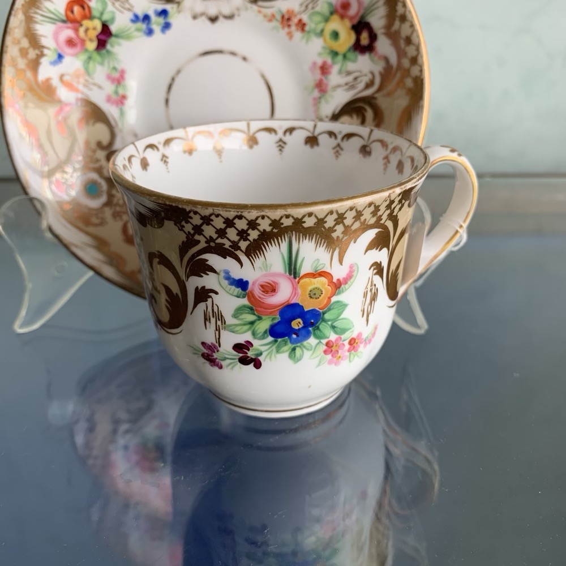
Prompt: Please estimate the real-world length of the cup foot, taking its longest visible dimension.
[A] 2.2 centimeters [B] 1.3 centimeters [C] 3.7 centimeters [D] 0.8 centimeters
Response: C

Prompt: Bigger in real life: the cup rim near (262, 206) or the teacup handle?
[A] the cup rim [B] the teacup handle
Response: A

Prompt: Give me the range from the camera to the cup foot.
[A] 15.1 centimeters [B] 5.3 centimeters [C] 25.4 centimeters [D] 9.0 centimeters
Response: C

Prompt: Which is closer: the cup rim near (262, 206), the teacup handle?
[A] the teacup handle [B] the cup rim
Response: B

